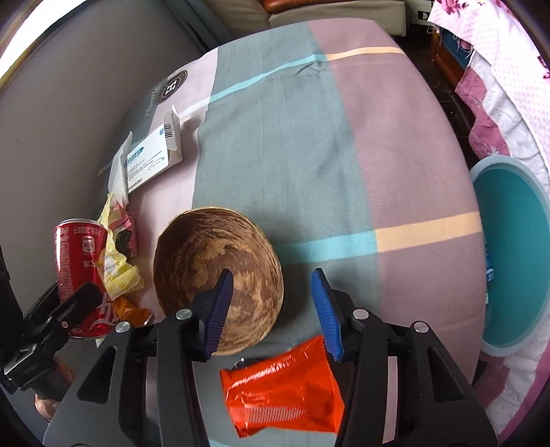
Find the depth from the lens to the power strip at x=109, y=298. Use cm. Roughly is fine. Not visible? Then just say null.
null
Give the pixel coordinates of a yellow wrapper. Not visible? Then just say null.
x=117, y=254
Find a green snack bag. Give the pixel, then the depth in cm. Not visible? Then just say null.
null
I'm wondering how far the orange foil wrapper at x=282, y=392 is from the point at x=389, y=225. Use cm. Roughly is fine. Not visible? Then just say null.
13 cm
